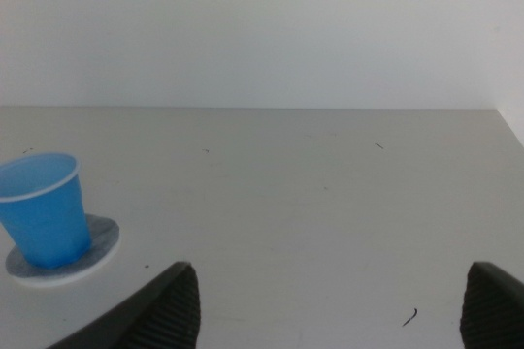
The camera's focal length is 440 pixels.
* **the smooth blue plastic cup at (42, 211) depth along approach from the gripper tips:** 0.194 metres
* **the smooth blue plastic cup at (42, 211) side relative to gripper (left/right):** Left
